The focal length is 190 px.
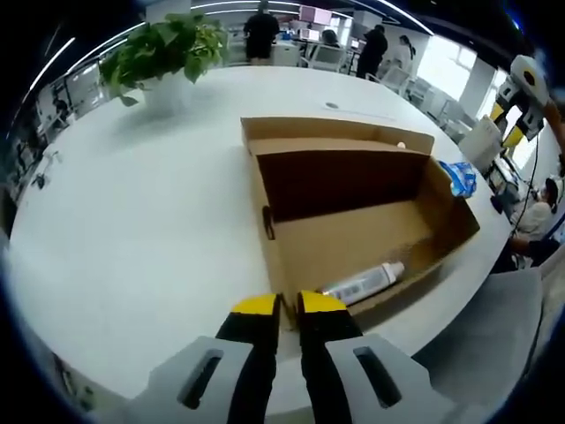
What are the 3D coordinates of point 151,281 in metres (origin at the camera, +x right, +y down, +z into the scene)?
(-0.163, 0.084, 0.164)

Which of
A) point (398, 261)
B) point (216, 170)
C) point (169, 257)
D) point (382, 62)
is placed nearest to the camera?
point (169, 257)

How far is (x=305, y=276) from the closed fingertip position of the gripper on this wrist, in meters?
0.078

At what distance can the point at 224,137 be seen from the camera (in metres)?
0.333

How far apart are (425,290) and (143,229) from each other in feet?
1.336

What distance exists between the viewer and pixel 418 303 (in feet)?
0.609

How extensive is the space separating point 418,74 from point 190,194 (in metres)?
5.572

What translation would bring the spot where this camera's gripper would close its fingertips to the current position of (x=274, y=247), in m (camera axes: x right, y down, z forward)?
(-0.007, -0.024, 0.004)

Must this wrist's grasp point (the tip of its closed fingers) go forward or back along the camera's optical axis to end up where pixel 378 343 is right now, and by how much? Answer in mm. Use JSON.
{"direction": "back", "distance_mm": 73}

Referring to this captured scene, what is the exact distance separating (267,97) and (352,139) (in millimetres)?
292

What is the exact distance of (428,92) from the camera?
9.533 feet

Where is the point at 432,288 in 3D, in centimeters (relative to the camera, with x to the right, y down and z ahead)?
(21.2, 11.6, 19.9)

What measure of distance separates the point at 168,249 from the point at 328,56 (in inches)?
109.45

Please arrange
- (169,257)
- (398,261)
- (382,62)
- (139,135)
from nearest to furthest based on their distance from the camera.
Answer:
(169,257) < (398,261) < (139,135) < (382,62)

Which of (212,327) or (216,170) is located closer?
(212,327)

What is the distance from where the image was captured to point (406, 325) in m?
0.168

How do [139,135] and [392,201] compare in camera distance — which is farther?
[139,135]

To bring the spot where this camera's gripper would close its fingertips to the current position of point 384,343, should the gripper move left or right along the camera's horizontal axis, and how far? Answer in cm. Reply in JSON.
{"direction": "right", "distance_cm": 3.9}

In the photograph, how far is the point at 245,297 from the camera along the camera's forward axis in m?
0.178

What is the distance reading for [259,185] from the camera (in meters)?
0.153

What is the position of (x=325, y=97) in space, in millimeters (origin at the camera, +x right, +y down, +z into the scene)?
(120, -376, 534)

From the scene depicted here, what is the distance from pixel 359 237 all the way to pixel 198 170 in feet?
0.866

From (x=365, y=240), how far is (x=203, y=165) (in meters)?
0.275

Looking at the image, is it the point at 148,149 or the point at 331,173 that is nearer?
the point at 331,173

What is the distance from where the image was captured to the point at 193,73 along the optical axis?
28.1 centimetres

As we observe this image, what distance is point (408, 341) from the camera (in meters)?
0.155

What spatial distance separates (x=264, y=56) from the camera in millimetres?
2004
